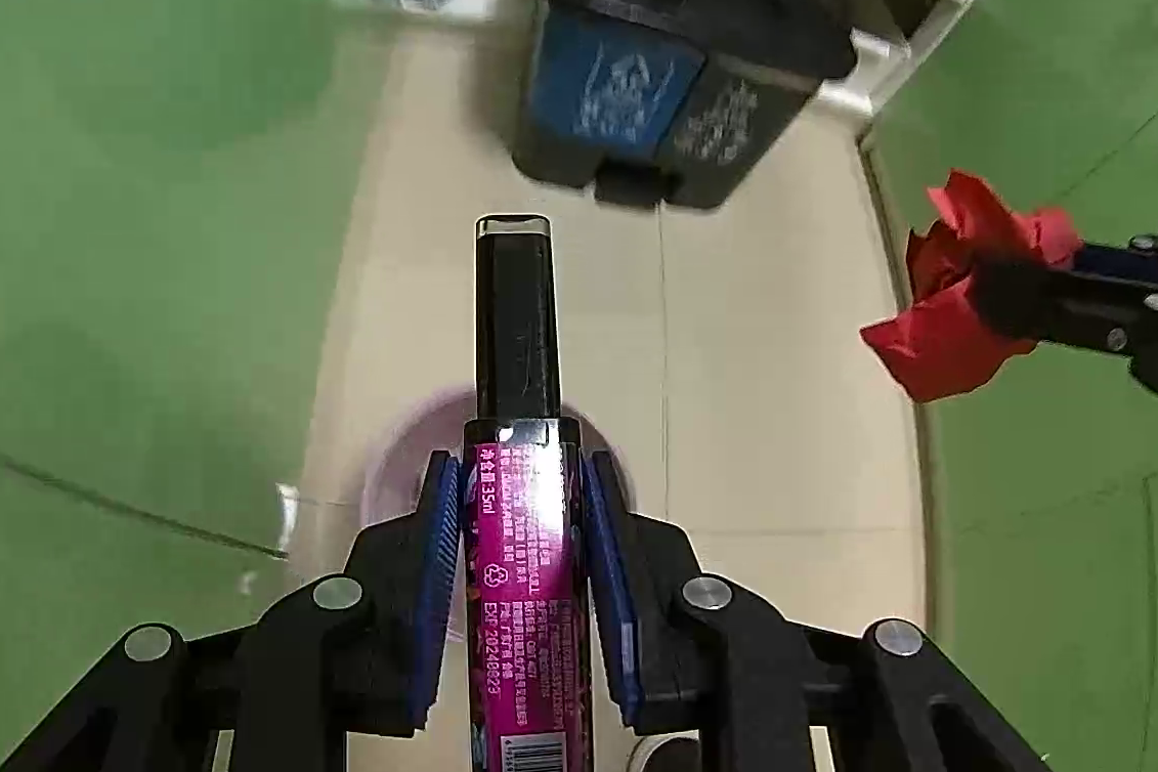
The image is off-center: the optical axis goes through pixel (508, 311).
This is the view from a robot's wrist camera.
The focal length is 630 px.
where is the blue label relative to the camera? answer as x, y, z in millimetres, using x right, y down, z forward.
(175, -301, 671)
